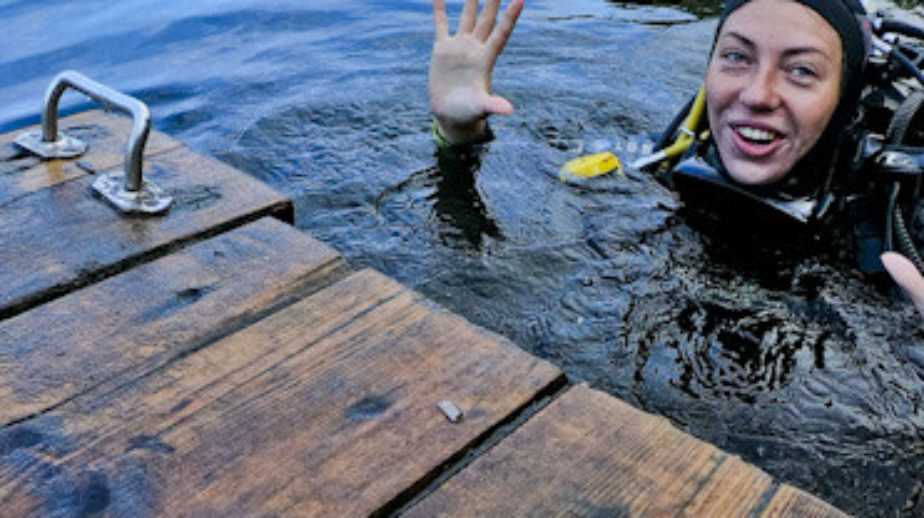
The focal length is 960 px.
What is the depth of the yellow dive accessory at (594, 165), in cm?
113.4
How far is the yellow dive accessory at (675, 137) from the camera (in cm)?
107.2
